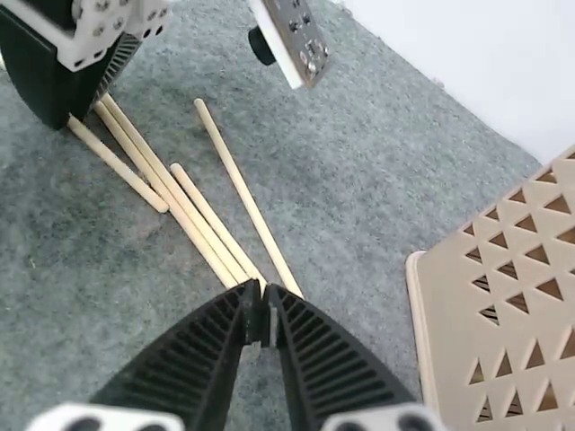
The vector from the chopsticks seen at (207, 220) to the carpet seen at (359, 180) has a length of 11.6cm.
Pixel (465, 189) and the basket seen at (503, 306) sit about 16.5cm from each other.
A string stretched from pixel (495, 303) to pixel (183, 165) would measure 17.0cm.
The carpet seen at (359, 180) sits 27.7cm from the camera.
